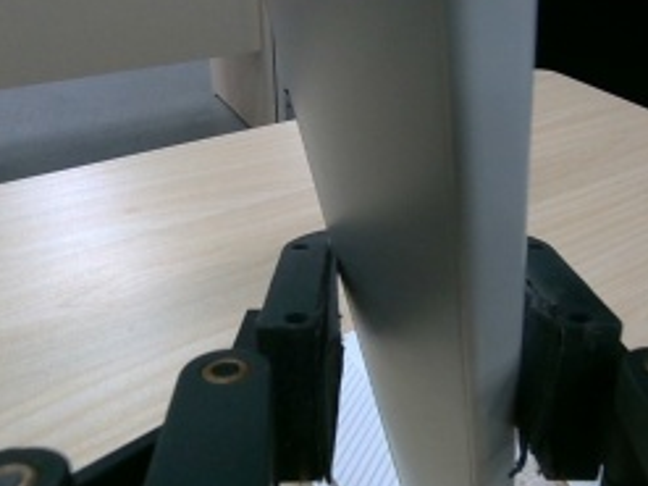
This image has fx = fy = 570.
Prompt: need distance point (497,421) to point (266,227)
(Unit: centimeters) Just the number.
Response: 32.6

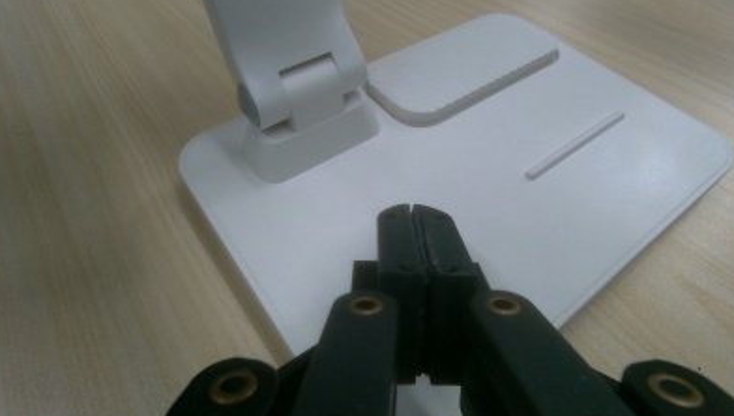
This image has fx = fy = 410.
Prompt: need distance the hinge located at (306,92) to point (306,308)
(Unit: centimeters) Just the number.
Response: 6.3

